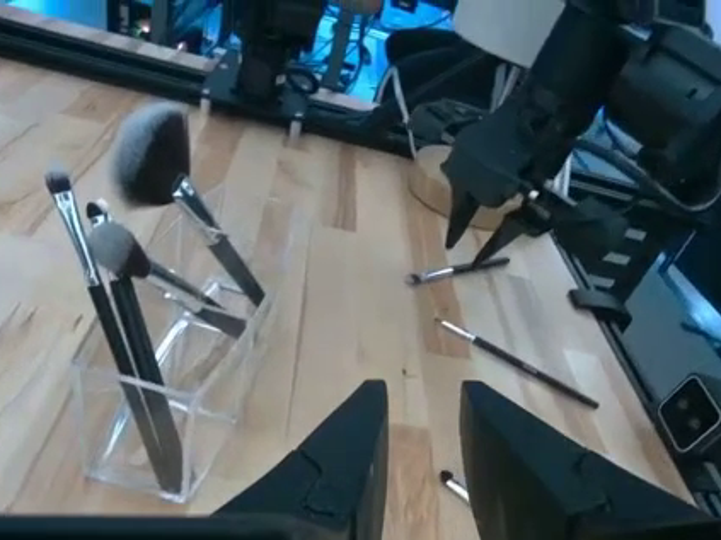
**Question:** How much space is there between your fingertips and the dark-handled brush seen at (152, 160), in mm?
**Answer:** 242 mm.

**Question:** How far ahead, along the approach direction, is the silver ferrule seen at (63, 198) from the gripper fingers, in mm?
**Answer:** 139 mm.

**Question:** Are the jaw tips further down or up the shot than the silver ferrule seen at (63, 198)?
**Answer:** Down.

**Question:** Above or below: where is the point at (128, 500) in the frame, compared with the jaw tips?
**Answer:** Below.

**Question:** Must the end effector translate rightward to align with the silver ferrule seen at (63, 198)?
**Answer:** No.

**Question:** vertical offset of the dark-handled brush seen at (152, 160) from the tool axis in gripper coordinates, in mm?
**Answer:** 31 mm up.

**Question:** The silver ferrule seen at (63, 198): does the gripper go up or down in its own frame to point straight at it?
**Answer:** Up.

